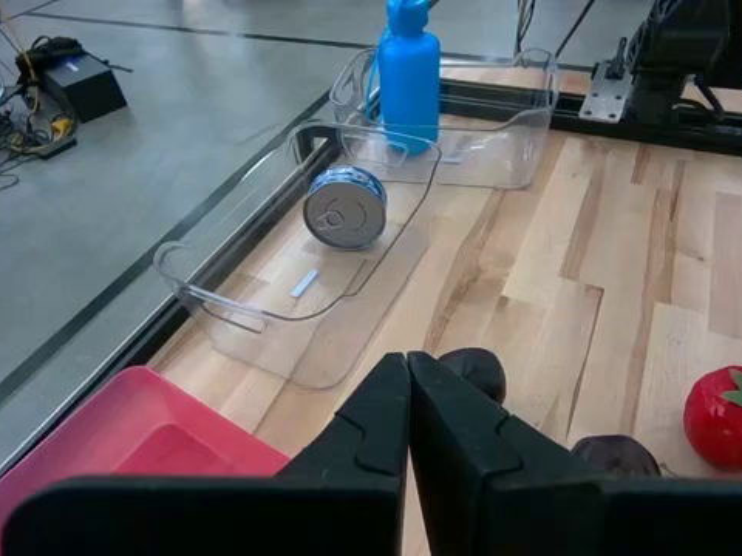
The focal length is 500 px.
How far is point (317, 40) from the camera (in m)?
3.320
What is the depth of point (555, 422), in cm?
38.5
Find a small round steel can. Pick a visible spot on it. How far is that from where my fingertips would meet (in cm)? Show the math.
Where the fingertips would meet: at (407, 370), depth: about 11.0 cm
Small round steel can: at (345, 206), depth: about 50.6 cm
Ahead = object depth - fingertip depth = 50.6 - 11.0 = 39.6 cm
Right of the fingertips: about -2.6 cm
Down from the fingertips: about -9.6 cm
Total distance = sqrt(ahead^2 + right^2 + down^2) = sqrt(39.6^2 + (-2.6)^2 + (-9.6)^2) = 40.8 cm
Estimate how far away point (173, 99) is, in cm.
289.0
